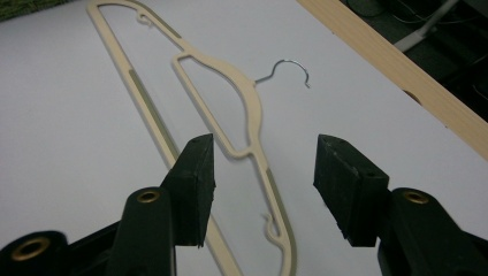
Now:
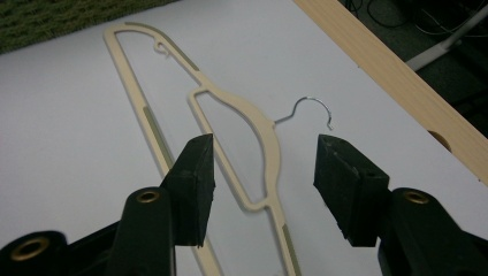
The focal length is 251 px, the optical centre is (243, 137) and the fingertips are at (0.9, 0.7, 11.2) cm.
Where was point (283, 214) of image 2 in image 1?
[266, 159]
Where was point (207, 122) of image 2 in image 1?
[191, 83]
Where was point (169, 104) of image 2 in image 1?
[154, 68]
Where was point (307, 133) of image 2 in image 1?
[286, 91]
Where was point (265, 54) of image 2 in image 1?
[244, 23]
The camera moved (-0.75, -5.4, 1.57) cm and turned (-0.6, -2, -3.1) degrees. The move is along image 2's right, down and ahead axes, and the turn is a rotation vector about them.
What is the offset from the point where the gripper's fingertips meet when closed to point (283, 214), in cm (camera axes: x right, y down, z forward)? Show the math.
Same point in image 1: (266, 159)
Lens distortion: small
With the camera's turn undone = (266, 159) rotated by (0.6, 2, 3.1) degrees = (274, 158)
Shift in y = 158 − 214 = -56 px
Pixels from centre = 158 − 137 = 21 px
Depth = (focal length × move down − pixels from centre × move ahead) / shift = (251 × (-5.4) − 21 × 1.57) / (-56) = (-1355.4 − 32.97) / (-56) = -1388.37 / (-56) = 24.8 cm
Right of the camera = (x − centre x) × depth / focal length = (283 − 243) × 24.8 / 251 = 4.0 cm
Down from the camera = (y − centre y) × depth / focal length = (214 − 137) × 24.8 / 251 = 7.6 cm
From the fingertips = (right, down, depth) − fingertips = (4.0, 7.6, 24.8) − (0.9, 0.7, 11.2) = (3.1, 6.9, 13.6) cm
Would closing now pinch that exact spot? no
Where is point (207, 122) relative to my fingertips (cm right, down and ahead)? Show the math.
Same point in image 1: (191, 83)
Lens distortion: small
With the camera's turn undone = (191, 83) rotated by (0.6, 2, 3.1) degrees = (203, 78)
Shift in y = 78 − 122 = -44 px
Pixels from centre = 78 − 137 = -59 px
Depth = (focal length × move down − pixels from centre × move ahead) / shift = (251 × (-5.4) − (-59) × 1.57) / (-44) = (-1355.4 − (-92.63)) / (-44) = -1262.77 / (-44) = 28.7 cm
Right of the camera = (x − centre x) × depth / focal length = (207 − 243) × 28.7 / 251 = -4.1 cm
Down from the camera = (y − centre y) × depth / focal length = (122 − 137) × 28.7 / 251 = -1.7 cm
From the fingertips = (right, down, depth) − fingertips = (-4.1, -1.7, 28.7) − (0.9, 0.7, 11.2) = (-5.0, -2.4, 17.5) cm
Would closing now pinch that exact spot? no
